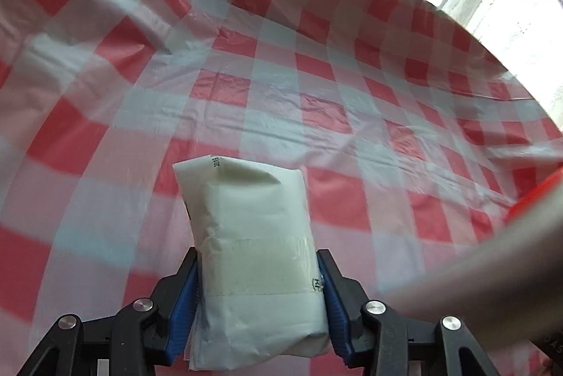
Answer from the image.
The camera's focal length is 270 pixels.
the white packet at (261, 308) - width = 4 cm
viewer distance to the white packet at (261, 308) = 8 cm
